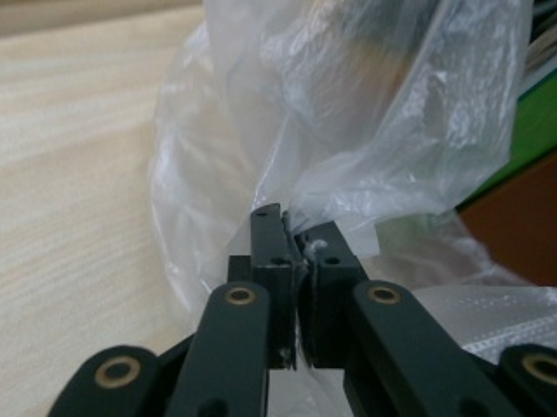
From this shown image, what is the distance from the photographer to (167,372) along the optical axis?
0.198 ft

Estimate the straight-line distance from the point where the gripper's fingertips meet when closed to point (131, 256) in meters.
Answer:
0.059

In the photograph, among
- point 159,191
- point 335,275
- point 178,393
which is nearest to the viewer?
point 178,393

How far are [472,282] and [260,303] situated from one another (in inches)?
4.23

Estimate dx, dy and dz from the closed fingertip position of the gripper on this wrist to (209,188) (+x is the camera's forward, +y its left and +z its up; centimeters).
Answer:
(3.8, 3.1, 1.6)

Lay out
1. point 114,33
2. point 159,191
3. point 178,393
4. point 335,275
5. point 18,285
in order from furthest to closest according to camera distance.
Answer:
point 114,33
point 159,191
point 18,285
point 335,275
point 178,393

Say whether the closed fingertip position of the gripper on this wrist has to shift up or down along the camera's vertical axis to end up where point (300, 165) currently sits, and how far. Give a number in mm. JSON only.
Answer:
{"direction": "up", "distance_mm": 23}

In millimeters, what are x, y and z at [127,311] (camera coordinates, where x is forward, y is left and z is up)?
(122, 50, -34)

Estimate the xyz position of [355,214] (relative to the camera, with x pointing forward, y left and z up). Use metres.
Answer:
(0.124, -0.025, -0.002)

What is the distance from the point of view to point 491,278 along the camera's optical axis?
0.140 m

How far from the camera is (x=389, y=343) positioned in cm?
6.0

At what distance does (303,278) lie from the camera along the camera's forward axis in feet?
0.276

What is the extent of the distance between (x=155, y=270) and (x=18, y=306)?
4.3 cm

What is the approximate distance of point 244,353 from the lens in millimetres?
56

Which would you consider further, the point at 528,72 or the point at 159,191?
the point at 159,191

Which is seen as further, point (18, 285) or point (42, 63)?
point (42, 63)

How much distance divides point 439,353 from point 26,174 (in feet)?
0.466

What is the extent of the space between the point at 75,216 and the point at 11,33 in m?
0.096

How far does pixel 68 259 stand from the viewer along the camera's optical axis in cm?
12.3

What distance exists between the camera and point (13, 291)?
113 millimetres

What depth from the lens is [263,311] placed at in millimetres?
66

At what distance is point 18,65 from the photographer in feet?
0.502

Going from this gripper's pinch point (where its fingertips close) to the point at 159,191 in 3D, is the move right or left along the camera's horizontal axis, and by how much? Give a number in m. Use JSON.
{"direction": "left", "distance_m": 0.049}

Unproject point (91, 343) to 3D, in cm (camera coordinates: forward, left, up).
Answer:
(11.4, 5.8, -4.2)

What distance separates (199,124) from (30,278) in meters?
0.092

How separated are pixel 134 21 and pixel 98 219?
11.7 cm

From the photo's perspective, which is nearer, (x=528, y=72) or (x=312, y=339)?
(x=312, y=339)
